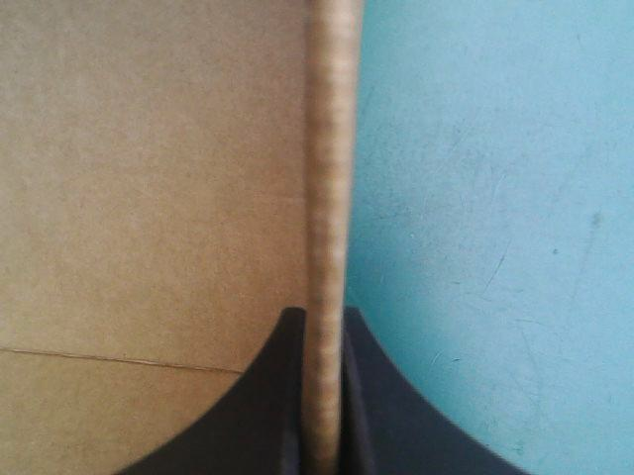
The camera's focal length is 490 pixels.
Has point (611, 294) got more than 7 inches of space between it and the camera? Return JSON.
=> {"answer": true}
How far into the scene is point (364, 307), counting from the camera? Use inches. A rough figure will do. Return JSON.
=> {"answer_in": 15}
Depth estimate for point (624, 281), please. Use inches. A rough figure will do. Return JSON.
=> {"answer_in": 14}
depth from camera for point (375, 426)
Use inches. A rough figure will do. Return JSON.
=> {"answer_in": 3}
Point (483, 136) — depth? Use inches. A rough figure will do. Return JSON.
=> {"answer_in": 15}
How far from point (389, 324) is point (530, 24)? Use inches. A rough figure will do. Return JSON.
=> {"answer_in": 10}
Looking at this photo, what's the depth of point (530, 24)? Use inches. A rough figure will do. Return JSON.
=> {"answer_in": 15}
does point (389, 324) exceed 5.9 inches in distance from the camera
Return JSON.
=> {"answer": true}
